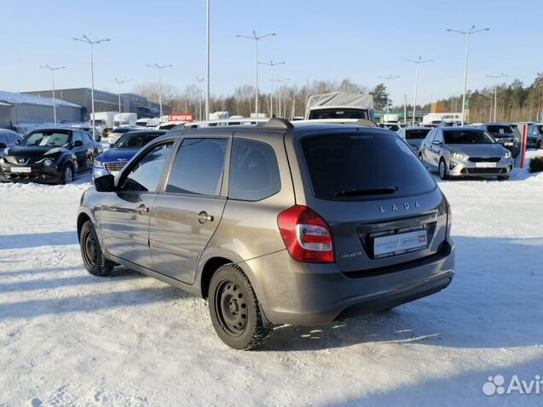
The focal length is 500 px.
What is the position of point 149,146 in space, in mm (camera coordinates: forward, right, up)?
(5061, -1245, 588)

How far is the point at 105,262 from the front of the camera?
564cm

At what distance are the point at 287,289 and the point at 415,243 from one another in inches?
44.3

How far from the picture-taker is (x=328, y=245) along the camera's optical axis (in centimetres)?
333

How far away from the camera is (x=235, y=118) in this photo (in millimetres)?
4735

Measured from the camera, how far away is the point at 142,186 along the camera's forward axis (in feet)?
16.3

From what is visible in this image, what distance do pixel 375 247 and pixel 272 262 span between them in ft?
2.45

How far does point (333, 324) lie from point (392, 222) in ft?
4.13

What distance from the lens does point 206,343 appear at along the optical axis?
13.1ft

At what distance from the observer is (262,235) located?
3.47m

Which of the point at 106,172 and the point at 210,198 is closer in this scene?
the point at 210,198

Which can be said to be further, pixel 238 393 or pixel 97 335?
pixel 97 335

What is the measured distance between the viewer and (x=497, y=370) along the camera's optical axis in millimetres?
3518

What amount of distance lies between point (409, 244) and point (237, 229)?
130 centimetres

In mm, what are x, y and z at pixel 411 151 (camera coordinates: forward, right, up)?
(4299, 1205, 445)

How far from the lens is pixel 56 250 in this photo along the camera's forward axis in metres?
6.82

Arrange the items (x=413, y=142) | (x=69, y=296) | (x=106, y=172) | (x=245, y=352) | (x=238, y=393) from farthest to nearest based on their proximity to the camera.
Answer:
(x=413, y=142) > (x=106, y=172) > (x=69, y=296) > (x=245, y=352) > (x=238, y=393)

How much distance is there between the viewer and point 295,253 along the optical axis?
10.9 ft

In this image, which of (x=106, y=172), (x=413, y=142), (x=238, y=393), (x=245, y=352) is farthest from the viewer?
(x=413, y=142)

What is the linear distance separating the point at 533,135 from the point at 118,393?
3599 centimetres

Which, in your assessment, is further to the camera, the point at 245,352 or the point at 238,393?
the point at 245,352

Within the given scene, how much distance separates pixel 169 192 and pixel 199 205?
0.56 meters

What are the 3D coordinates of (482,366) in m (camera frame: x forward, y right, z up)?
(3.58, 1.51, -1.17)
